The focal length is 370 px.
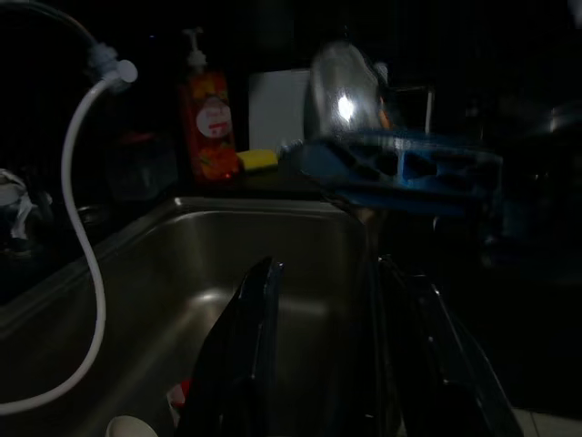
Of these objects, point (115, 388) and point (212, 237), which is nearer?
point (115, 388)

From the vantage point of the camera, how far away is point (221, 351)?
0.073 m

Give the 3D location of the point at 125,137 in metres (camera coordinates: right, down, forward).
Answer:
(-0.279, -0.136, 0.627)

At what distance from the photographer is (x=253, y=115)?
2.697 feet

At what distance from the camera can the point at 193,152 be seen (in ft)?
2.214

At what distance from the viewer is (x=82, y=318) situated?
0.471m

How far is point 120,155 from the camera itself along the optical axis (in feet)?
1.979

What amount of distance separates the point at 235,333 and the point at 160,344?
1.886 feet

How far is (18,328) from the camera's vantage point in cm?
39.9

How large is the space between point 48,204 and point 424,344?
0.491m

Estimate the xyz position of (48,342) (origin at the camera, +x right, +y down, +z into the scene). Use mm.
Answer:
(-281, 146, 430)

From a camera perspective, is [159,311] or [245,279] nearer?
[245,279]

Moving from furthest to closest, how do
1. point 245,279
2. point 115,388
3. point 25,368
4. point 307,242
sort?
point 307,242, point 115,388, point 25,368, point 245,279

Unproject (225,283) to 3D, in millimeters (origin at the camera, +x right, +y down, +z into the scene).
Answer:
(-118, 121, 679)

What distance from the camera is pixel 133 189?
632 mm

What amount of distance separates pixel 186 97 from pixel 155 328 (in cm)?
39.1

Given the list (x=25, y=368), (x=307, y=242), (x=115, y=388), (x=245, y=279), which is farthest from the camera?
(x=307, y=242)

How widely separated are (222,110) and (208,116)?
0.100ft

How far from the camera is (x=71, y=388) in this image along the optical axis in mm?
401

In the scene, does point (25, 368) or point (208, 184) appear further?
point (208, 184)

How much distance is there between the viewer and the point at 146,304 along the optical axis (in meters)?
0.578

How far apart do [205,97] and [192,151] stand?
3.88 inches

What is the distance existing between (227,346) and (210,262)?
1.987ft
